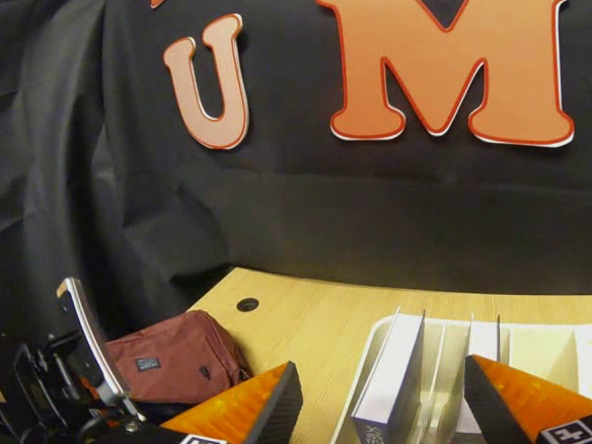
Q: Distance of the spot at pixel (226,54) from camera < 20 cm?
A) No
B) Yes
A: A) No
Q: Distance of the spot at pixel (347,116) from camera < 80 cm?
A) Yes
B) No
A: A) Yes
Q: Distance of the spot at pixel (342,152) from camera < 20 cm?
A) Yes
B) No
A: B) No
